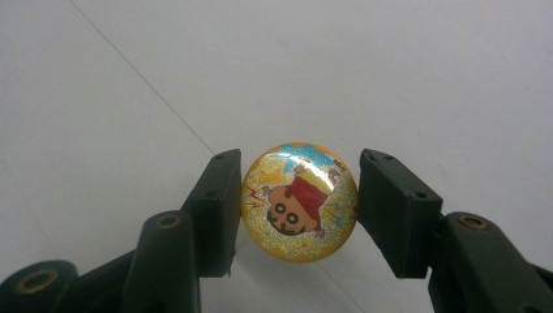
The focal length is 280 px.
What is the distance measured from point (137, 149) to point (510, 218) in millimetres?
207

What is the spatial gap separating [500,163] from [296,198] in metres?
0.14

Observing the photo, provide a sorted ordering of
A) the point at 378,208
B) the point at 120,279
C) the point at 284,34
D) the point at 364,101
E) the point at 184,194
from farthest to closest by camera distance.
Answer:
the point at 284,34 → the point at 364,101 → the point at 184,194 → the point at 378,208 → the point at 120,279

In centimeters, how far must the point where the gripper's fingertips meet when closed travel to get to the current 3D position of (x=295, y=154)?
2.6

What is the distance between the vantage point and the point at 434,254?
6.9 cm

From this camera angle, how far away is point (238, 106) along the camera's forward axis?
175mm

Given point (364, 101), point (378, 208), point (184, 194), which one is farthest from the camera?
point (364, 101)

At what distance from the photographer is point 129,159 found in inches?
6.39

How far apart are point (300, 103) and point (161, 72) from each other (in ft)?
0.31

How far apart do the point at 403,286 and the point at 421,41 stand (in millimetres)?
158

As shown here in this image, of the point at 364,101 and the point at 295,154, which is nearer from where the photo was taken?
the point at 295,154

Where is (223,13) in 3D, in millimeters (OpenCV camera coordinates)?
(-38, -105, 207)

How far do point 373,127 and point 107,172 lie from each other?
15.5 centimetres

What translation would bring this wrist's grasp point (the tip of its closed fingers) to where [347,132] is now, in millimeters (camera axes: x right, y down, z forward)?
(33, -20, 54)

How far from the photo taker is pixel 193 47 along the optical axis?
195mm

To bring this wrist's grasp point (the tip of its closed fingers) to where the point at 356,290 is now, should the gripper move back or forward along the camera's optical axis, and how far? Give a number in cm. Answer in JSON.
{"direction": "forward", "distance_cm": 2.1}

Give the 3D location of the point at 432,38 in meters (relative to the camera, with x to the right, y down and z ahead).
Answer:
(0.108, -0.081, 0.195)

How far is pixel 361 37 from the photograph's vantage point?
19.6 centimetres

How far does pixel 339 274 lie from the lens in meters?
0.14

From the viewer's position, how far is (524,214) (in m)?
0.15

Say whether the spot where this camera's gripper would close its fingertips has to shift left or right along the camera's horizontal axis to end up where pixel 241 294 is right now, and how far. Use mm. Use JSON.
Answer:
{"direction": "left", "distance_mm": 25}

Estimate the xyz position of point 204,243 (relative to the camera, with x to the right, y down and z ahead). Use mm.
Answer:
(-18, 22, 72)

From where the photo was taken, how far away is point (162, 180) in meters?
0.16

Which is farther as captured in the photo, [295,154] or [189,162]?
[189,162]

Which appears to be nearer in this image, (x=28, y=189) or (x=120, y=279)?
(x=120, y=279)

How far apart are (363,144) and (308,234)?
9.5cm

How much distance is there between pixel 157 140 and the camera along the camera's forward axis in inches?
6.58
